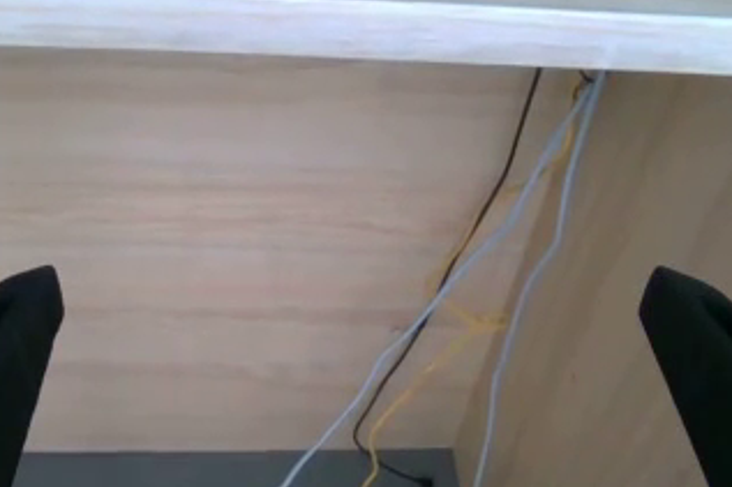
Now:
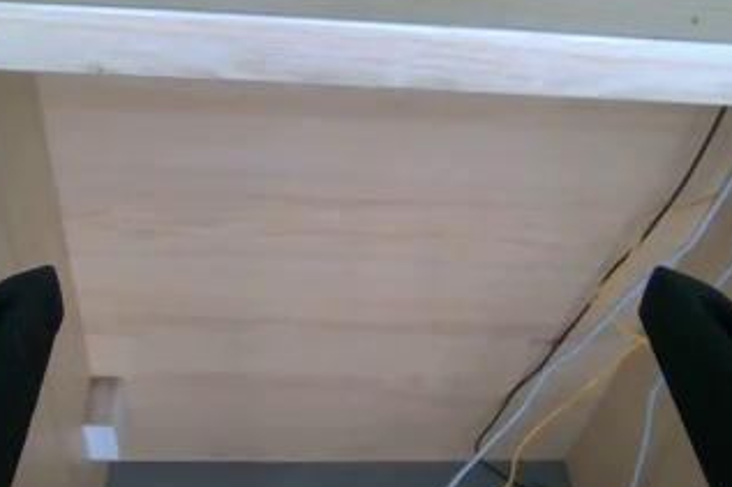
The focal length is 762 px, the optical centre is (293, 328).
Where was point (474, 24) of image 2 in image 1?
out of view
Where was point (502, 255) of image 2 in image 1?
[340, 240]
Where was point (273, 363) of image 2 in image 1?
[135, 349]
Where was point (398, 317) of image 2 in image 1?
[249, 303]
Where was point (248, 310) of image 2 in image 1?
[98, 296]
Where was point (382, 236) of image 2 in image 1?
[215, 221]
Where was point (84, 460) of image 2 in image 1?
out of view
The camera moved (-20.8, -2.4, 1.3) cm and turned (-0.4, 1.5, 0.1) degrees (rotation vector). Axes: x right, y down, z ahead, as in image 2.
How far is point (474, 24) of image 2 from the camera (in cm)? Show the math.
Match in image 1: out of view, so can't triangulate
Depth ≈ 20.3 cm
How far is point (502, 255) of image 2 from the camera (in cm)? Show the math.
Match in image 1: (340, 240)
Lens distortion: small
Corrected for the turn = (340, 240) rotated by (0.4, -1.5, -0.1) degrees = (320, 235)
Shift in x = 320 − 502 = -182 px
Pixels from centre = 320 − 293 = 27 px
Depth = (focal length × move right − pixels from centre × move ahead) / shift = (762 × (-20.8) − 27 × 1.3) / (-182) = (-15849.6 − 35.1) / (-182) = -15884.7 / (-182) = 87.3 cm
